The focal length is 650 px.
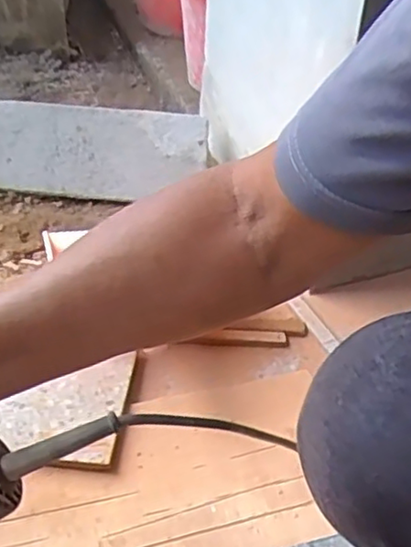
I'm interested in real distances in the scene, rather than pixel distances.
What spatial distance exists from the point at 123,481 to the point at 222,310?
266 mm

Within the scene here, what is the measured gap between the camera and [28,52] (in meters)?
1.27

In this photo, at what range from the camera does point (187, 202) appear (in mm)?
380

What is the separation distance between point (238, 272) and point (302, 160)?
3.18 inches

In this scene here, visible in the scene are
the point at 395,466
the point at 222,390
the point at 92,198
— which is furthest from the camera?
the point at 92,198

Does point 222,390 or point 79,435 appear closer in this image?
point 79,435

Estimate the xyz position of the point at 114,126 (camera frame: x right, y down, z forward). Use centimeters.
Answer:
(-12.9, -20.8, 94.0)

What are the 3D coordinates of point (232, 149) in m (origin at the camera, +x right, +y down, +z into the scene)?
(0.040, -0.182, 0.978)

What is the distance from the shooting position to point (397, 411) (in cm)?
27.8

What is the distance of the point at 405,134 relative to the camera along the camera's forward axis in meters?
0.29

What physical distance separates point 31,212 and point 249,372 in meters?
0.41

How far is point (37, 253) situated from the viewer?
85.6 centimetres

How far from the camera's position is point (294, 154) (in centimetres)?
33.4

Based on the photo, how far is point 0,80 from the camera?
1209 millimetres

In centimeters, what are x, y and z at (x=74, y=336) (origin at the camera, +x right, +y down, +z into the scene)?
(-7.9, 3.8, 39.1)

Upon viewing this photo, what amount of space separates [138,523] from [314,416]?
30.2cm

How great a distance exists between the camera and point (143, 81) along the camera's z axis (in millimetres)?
1247

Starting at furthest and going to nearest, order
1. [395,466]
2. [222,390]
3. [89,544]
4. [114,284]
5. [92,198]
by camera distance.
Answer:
1. [92,198]
2. [222,390]
3. [89,544]
4. [114,284]
5. [395,466]

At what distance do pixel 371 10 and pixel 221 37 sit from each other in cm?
28.8

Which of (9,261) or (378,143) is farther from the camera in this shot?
(9,261)

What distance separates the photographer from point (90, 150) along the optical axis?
930 mm

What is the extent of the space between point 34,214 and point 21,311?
1.805ft

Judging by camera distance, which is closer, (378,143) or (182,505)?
(378,143)
